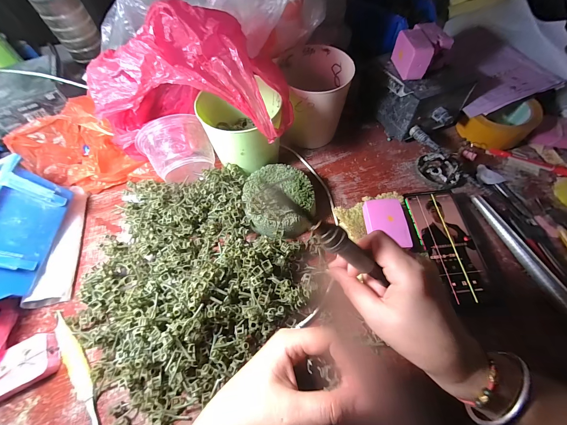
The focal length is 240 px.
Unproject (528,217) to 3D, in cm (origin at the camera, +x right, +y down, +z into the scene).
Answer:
(36.6, 0.7, 36.6)

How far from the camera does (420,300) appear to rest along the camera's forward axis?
0.184m

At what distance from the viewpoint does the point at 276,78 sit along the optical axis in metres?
0.337

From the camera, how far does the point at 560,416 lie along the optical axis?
7.96 inches

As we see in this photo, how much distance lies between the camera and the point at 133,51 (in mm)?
236

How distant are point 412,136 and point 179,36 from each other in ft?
1.200

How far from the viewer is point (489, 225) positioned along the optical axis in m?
0.361

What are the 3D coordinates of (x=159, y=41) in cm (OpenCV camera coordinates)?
(-11.9, -16.4, 23.5)

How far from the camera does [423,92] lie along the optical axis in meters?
0.372

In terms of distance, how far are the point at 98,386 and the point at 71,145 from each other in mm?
391

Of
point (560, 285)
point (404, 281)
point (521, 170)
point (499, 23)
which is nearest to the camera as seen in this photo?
point (404, 281)

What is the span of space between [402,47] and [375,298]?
388 millimetres

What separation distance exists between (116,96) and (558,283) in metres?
0.569

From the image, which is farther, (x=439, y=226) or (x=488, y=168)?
(x=488, y=168)

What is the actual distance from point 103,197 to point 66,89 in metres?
0.213

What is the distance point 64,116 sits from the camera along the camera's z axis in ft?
1.301

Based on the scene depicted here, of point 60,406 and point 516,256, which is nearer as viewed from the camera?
point 60,406

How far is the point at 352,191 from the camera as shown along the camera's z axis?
39.5 centimetres

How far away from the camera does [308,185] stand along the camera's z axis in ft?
1.172

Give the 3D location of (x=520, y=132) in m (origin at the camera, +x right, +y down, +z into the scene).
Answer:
(0.395, -0.133, 0.407)

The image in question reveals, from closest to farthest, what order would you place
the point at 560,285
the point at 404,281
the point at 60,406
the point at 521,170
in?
the point at 404,281 → the point at 60,406 → the point at 560,285 → the point at 521,170

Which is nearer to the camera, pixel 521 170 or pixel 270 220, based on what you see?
pixel 270 220

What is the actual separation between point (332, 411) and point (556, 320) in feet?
1.037
